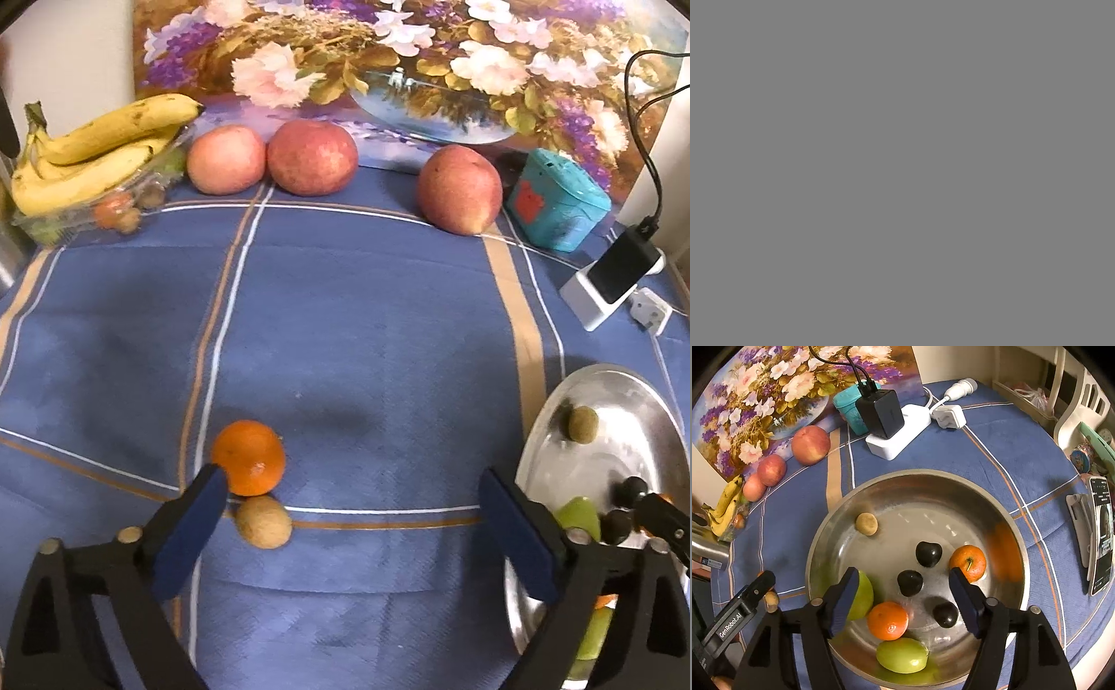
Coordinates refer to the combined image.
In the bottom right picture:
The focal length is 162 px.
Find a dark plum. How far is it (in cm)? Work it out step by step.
Pixel: (910, 583)
Edges: (898, 586), (923, 578)
Apparent size = sqrt((923 - 898)**2 + (586 - 578)**2) = 26 px
Actual size ~ 2.5 cm
Distance from the camera = focal length * actual size / apparent size = 162 * 2.5 / 26 = 15.6 cm
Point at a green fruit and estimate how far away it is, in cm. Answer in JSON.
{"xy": [862, 597], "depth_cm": 14.0}
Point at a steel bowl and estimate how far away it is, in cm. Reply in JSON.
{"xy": [959, 481], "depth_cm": 15.5}
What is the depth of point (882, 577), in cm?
17.2
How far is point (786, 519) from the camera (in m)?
0.23
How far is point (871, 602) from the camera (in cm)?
14.5
